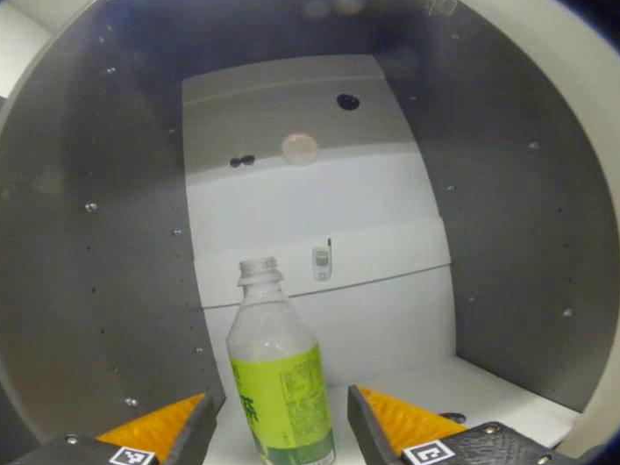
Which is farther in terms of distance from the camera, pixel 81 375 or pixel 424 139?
pixel 424 139

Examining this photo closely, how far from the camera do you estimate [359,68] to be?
44.6 centimetres

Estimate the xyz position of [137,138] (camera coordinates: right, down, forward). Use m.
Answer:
(-0.184, -0.121, 0.248)

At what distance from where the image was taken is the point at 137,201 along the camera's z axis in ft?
0.78

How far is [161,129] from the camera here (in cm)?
31.7

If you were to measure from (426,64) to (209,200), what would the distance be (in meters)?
0.38

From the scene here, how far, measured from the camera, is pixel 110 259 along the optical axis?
18.1cm

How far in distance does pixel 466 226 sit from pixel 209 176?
14.51 inches

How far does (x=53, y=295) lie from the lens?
11.1 cm

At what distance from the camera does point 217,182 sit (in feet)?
1.25

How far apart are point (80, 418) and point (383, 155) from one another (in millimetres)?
491

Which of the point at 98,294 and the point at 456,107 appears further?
the point at 456,107

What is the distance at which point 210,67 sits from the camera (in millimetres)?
409

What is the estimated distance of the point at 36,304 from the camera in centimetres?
9.4

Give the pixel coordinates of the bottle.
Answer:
[280, 392]

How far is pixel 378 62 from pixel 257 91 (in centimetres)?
25.1

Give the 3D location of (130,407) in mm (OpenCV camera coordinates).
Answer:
(-132, 151, 140)

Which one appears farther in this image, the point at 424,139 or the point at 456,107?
the point at 424,139
